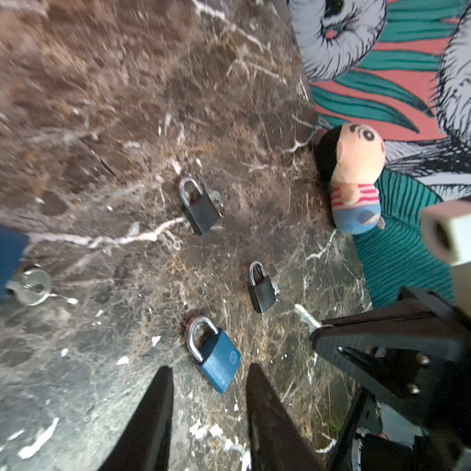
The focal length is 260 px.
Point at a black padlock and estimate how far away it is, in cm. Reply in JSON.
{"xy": [202, 211], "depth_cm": 25.0}
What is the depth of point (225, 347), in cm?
23.7
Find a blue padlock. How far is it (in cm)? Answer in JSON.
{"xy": [218, 358], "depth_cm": 22.9}
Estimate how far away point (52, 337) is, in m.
0.16
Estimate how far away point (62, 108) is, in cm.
19.1
